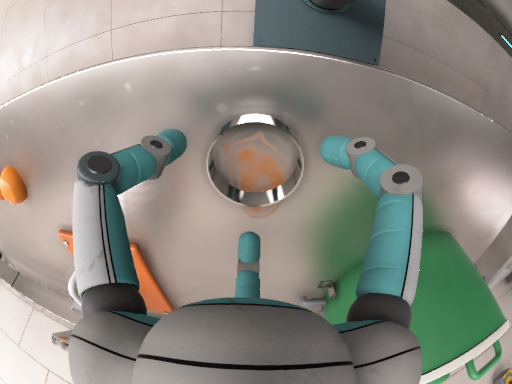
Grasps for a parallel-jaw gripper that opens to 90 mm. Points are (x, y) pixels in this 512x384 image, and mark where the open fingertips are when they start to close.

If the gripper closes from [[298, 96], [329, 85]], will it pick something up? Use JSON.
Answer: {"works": false, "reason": "misses"}

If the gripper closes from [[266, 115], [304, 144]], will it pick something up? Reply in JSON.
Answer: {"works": false, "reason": "finger_hits_object"}

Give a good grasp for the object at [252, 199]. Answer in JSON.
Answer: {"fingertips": [[284, 160], [312, 161]]}

